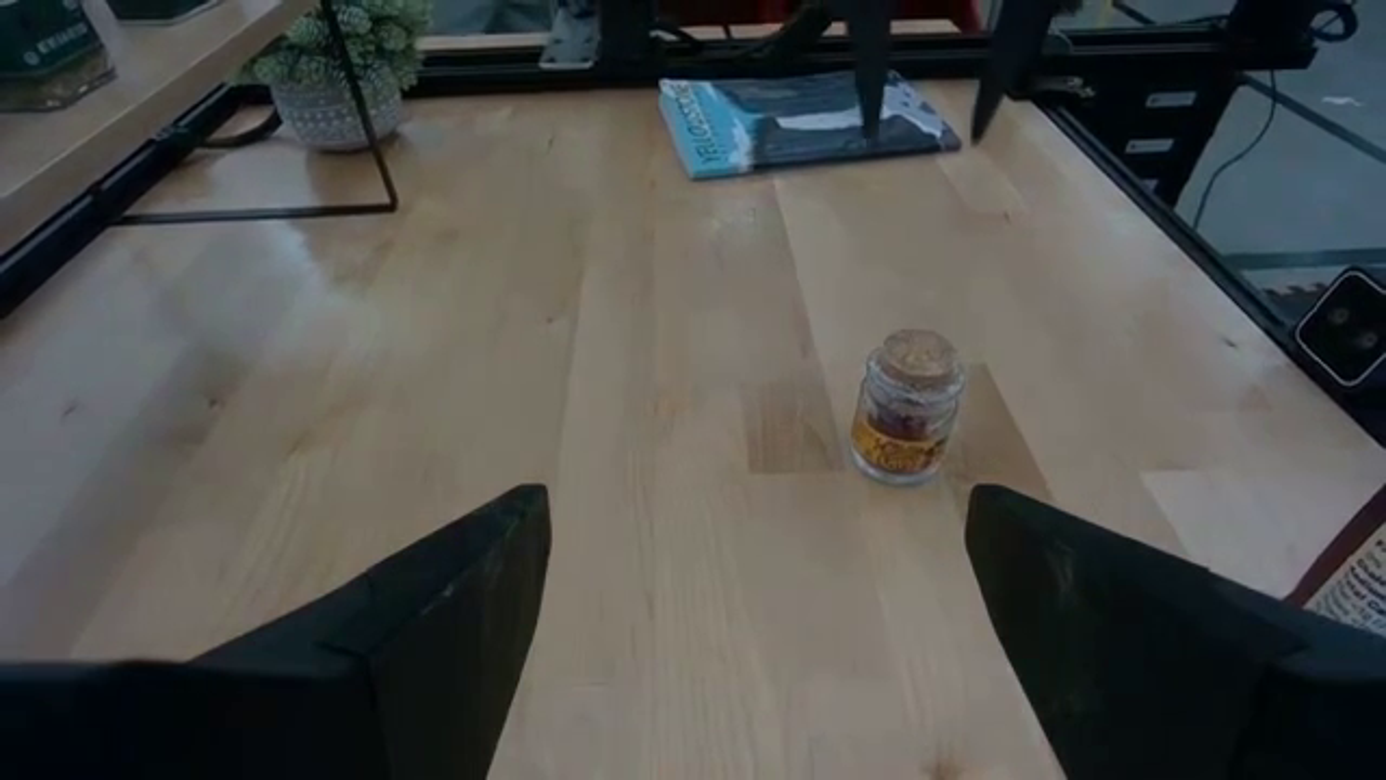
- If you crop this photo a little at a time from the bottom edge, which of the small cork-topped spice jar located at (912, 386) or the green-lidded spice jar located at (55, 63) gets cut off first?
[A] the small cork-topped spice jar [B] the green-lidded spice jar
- A
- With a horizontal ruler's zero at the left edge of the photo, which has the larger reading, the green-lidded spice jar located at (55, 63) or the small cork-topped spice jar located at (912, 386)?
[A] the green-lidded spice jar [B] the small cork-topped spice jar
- B
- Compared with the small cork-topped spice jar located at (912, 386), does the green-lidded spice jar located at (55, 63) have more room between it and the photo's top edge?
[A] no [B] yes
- A
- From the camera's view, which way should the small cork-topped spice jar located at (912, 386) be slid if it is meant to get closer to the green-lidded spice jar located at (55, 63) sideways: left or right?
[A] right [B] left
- B
